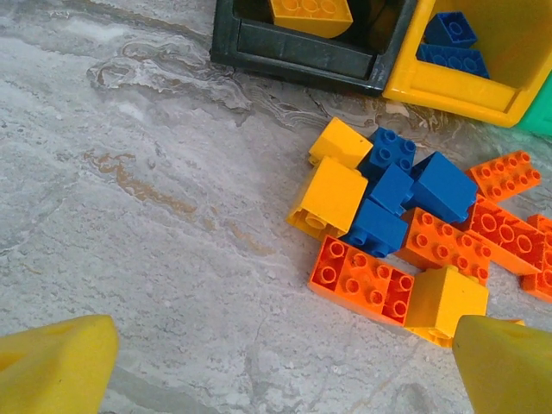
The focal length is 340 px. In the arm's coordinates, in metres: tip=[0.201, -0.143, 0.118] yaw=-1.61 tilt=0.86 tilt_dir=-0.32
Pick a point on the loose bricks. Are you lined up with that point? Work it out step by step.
Loose bricks: pixel (405, 224)
Spot straight below the gripper: (227, 336)
Offset right in the picture ≈ 0.100 m
Offset up in the picture ≈ 0.064 m
Picture right, in the arm's axes = (cos(yaw), sin(yaw)) = (cos(-1.61), sin(-1.61)) = (-0.039, -0.999)
Picture up, in the arm's axes = (-sin(yaw), cos(yaw)) = (0.999, -0.039)
Move = offset right · picture right + offset up · picture up = 0.100 · (-0.039, -0.999) + 0.064 · (0.999, -0.039) = (0.060, -0.102) m
Goal = tip + move = (0.201, -0.143) + (0.060, -0.102) = (0.261, -0.245) m
Length of the move = √(0.060² + (-0.102)²) = 0.118 m
Lined up (within 0.02 m)? 0.118 ≥ 0.02, so no
